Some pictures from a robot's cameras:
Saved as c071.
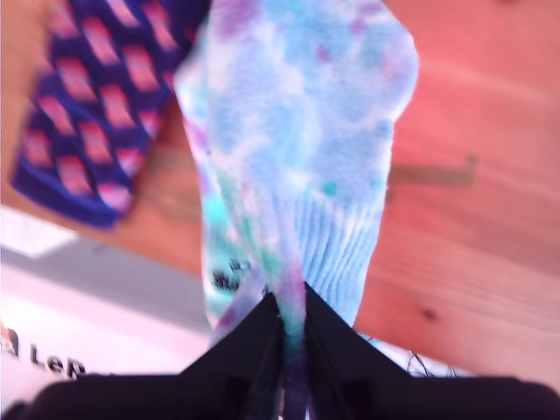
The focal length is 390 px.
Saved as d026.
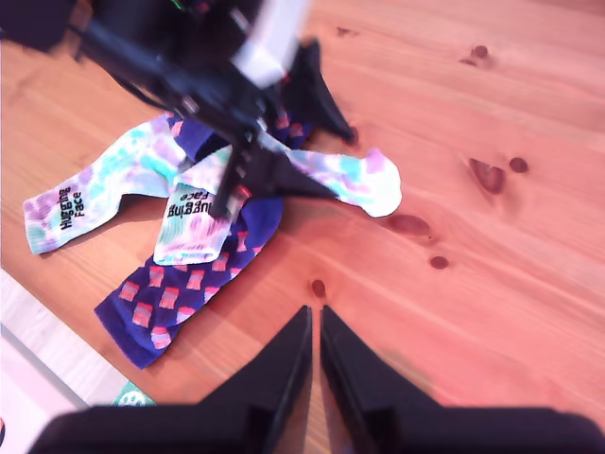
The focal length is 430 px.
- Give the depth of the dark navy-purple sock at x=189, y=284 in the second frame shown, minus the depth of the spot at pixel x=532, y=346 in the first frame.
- 5.2 in
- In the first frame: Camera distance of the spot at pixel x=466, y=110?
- roughly 8.1 in
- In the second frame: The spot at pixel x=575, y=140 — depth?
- roughly 14.2 in
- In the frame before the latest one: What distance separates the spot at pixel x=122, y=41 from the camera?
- roughly 8.6 in
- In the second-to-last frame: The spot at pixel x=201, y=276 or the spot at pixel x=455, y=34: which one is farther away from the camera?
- the spot at pixel x=201, y=276
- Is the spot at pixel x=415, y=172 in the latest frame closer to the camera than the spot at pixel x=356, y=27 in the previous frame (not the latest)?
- nope
